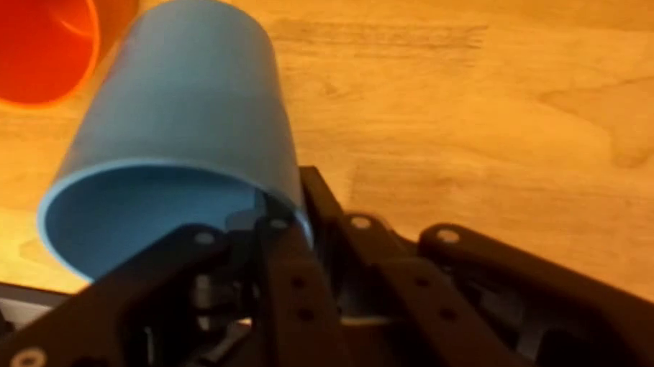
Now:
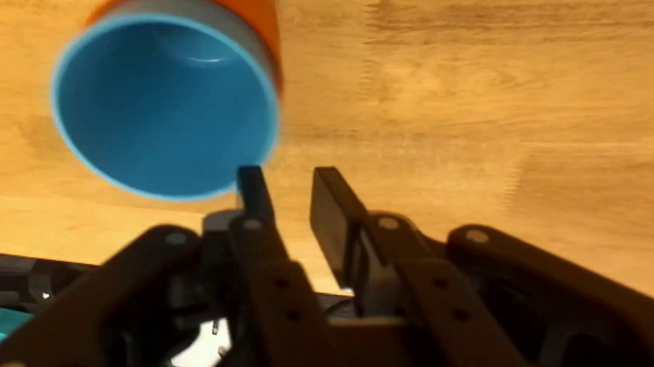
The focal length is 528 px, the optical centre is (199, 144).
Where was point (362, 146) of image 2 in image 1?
hidden
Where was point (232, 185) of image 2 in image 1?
moved
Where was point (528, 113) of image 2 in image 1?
[350, 124]
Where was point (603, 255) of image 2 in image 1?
hidden
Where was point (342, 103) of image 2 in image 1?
hidden
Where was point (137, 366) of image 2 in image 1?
on the gripper
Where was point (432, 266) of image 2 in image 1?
on the gripper
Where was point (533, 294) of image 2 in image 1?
on the gripper
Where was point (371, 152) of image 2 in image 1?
hidden
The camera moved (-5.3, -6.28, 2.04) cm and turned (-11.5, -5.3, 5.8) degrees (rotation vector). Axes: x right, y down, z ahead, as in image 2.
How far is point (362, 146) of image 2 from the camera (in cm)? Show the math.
Match in image 1: hidden, so can't triangulate
Depth ≈ 29.0 cm
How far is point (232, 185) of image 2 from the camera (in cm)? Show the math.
Match in image 1: it moved, so can't triangulate
Depth ≈ 18.4 cm
